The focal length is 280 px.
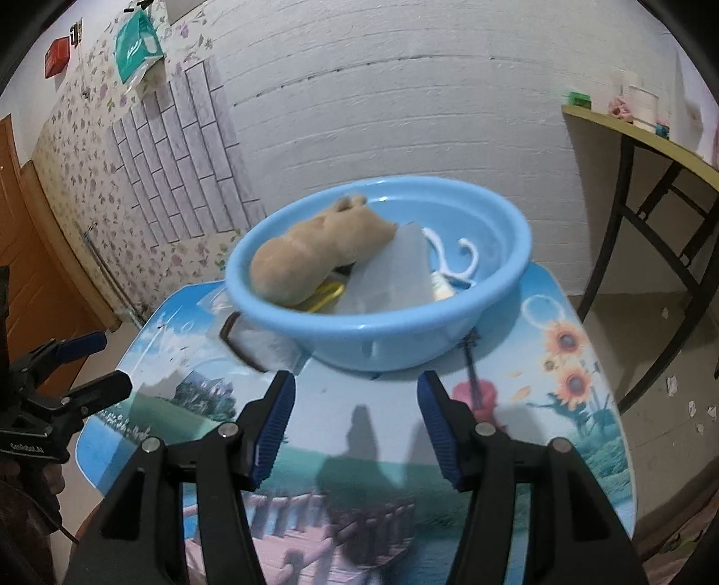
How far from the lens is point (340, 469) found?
164mm

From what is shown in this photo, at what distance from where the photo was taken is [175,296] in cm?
41.1

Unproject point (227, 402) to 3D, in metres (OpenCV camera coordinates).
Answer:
(-0.118, 0.091, 0.222)

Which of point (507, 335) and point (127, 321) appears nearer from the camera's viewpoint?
point (507, 335)

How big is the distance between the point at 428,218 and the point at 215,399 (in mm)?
297

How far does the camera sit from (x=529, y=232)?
0.166 metres

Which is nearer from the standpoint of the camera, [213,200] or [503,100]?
[503,100]

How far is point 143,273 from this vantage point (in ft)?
3.632

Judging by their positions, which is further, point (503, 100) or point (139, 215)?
point (139, 215)

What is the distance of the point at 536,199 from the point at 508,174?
118mm

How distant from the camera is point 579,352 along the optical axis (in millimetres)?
185

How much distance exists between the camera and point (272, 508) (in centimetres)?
14.5

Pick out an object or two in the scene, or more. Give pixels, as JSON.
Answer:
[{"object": "white cord", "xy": [474, 259]}]

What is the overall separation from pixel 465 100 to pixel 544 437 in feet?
2.267

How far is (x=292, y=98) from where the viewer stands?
1.812 feet

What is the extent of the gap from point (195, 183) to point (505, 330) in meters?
0.955

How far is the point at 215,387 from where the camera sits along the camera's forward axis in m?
0.239

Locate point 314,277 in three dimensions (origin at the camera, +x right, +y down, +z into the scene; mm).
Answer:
(-26, -16, 172)
